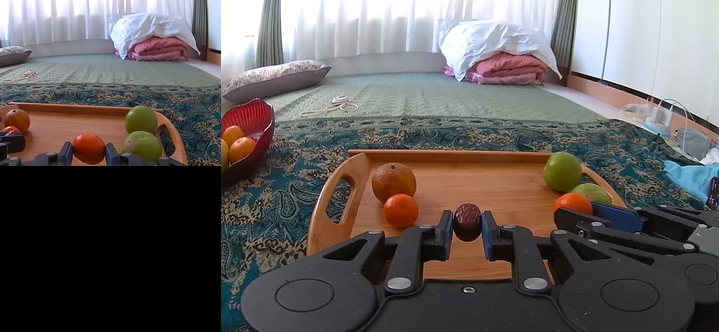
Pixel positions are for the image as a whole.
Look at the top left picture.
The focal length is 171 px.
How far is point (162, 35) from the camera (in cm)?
118.5
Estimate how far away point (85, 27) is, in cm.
153.7
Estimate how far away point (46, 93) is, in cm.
54.1
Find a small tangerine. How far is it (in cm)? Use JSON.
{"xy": [89, 148], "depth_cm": 14.1}
